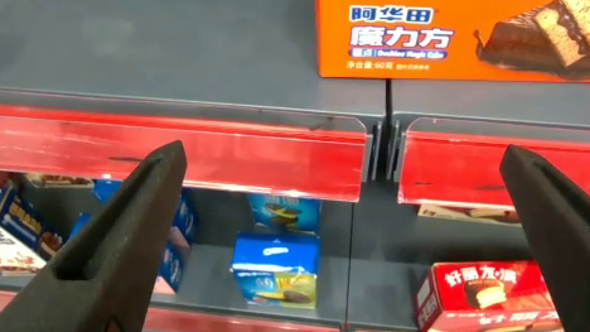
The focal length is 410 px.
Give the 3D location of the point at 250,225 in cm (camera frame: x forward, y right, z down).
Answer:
(62.5, -6.7, 8.9)

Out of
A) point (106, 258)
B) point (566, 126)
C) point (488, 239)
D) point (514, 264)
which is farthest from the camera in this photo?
point (488, 239)

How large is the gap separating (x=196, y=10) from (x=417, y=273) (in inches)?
18.11

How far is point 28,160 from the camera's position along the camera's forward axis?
0.240 metres

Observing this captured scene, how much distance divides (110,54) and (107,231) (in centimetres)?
18.5

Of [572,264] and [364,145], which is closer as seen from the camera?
[572,264]

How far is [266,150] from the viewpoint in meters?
0.213

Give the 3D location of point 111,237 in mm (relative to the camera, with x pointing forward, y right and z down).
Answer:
(88, -38, 15)

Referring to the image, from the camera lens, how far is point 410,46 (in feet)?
0.657

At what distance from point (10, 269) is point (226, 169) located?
20.71 inches

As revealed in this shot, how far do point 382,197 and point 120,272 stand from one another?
1.897 feet

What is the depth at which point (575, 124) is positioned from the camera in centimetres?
19.4

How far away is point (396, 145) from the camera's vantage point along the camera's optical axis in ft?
0.690

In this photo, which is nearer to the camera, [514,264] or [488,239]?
[514,264]

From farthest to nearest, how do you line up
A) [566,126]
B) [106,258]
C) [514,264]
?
[514,264] → [566,126] → [106,258]

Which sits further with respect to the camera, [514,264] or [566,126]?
[514,264]

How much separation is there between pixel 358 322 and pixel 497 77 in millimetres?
418

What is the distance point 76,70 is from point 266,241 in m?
0.289

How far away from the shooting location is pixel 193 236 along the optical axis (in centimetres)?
62.2

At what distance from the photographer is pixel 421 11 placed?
18.4 centimetres

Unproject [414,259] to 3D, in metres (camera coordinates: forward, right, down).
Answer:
(0.582, 0.171, 0.134)

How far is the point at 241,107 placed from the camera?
0.217 metres

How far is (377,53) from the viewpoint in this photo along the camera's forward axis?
0.206 meters
